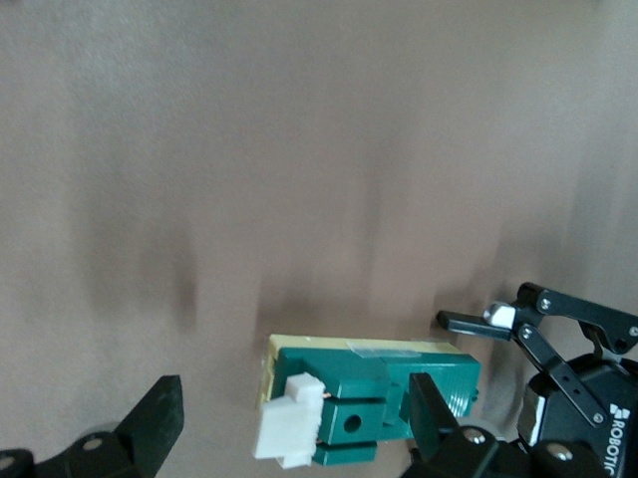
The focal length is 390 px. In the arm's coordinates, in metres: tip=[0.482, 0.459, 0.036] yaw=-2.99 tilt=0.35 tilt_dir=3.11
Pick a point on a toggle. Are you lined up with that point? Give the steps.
Toggle: pixel (288, 419)
Spot straight below the gripper: (295, 380)
Gap right in the picture: about -0.006 m
Gap up in the picture: about -0.011 m
Picture right, in the arm's axes = (cos(yaw), sin(yaw)) = (cos(-2.99), sin(-2.99)) = (-0.989, -0.151)
Picture up, in the arm's axes = (-sin(yaw), cos(yaw)) = (0.151, -0.989)
Move = gap right * picture right + gap up * picture up = -0.006 * (-0.989, -0.151) + (-0.011) * (0.151, -0.989) = (0.004, 0.012) m
Target = tip + move = (0.482, 0.459) + (0.004, 0.012) = (0.486, 0.471) m
Distance to move = sqrt(0.004^2 + 0.012^2) = 0.013 m
Lined up (within 0.02 m)? 0.013 < 0.02, so yes
